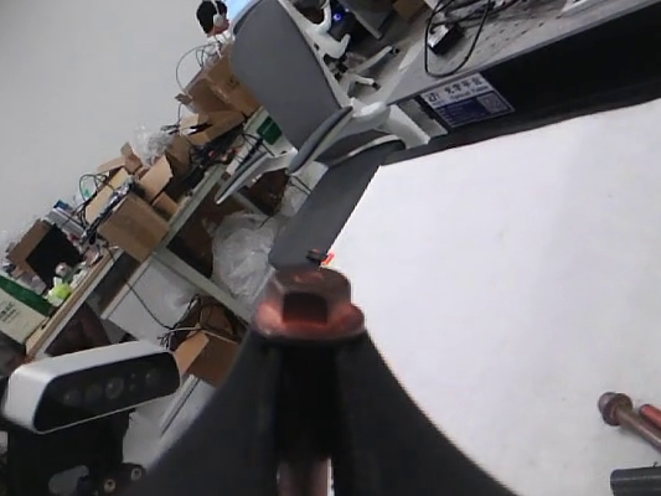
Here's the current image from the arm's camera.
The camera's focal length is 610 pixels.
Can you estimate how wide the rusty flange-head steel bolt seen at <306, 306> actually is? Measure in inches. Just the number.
0.7

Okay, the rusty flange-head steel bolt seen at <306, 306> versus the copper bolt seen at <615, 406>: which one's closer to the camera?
rusty flange-head steel bolt

